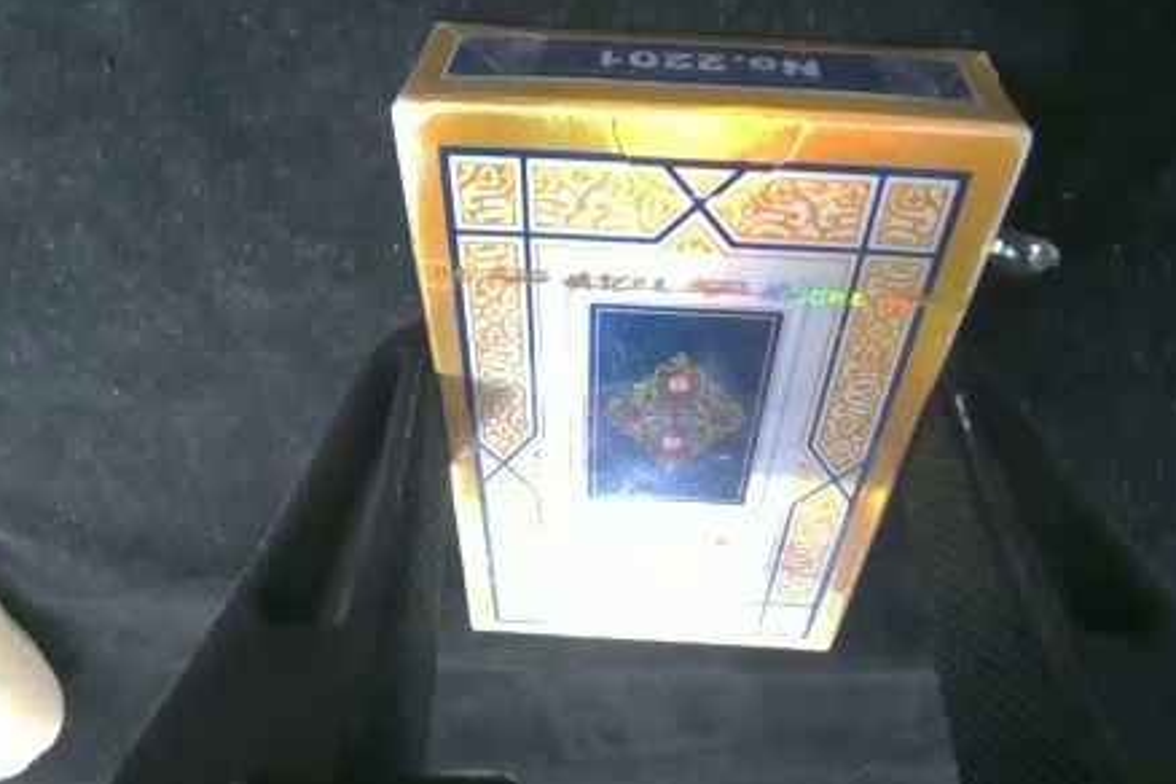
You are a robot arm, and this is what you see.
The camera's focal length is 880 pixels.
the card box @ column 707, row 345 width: 0.07 metres
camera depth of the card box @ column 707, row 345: 0.11 metres
